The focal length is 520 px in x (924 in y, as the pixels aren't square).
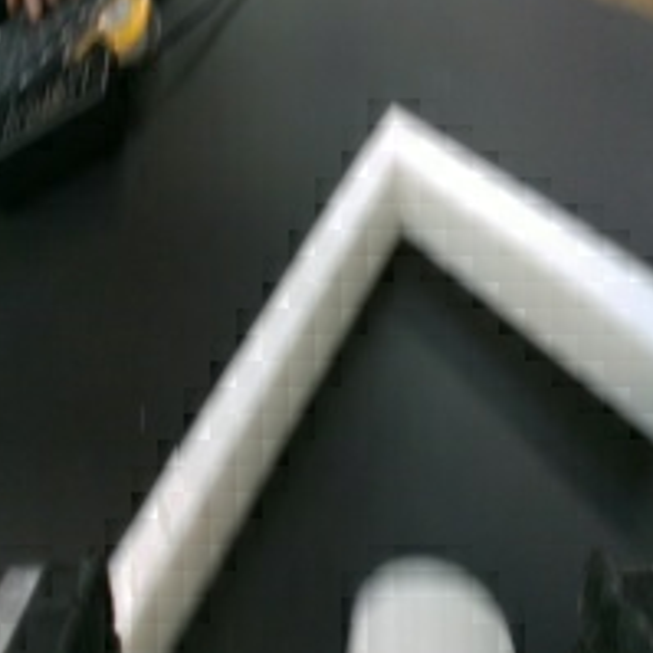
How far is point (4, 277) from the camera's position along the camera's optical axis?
415mm

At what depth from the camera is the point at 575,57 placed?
0.346 m

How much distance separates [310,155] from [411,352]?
0.428 feet

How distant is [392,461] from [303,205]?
0.134 metres

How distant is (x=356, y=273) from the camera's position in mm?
300

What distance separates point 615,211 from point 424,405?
0.125m

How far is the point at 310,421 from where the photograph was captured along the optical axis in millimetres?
291

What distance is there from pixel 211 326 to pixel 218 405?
2.97 inches

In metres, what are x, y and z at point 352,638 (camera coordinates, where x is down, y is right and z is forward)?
(0.081, 0.012, 0.240)

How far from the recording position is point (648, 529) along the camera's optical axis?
22.6 cm

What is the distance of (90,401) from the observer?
1.115 feet

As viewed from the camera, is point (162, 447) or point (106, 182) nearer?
point (162, 447)

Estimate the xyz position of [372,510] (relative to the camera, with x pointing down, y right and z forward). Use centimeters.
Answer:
(5.2, 2.3, 26.2)

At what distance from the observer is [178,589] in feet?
0.830

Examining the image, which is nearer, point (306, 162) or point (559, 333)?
point (559, 333)

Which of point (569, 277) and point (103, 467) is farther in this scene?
point (103, 467)

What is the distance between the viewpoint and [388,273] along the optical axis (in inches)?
12.46

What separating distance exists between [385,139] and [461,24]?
0.394ft

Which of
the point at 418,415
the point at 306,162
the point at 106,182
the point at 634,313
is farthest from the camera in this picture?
the point at 106,182

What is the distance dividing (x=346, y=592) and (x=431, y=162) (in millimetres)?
143

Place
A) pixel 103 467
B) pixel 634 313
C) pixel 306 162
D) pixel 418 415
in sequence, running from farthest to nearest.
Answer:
pixel 306 162
pixel 103 467
pixel 418 415
pixel 634 313

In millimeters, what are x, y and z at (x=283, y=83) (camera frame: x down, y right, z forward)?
(-111, -35, 419)

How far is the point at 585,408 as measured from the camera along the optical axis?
0.254m
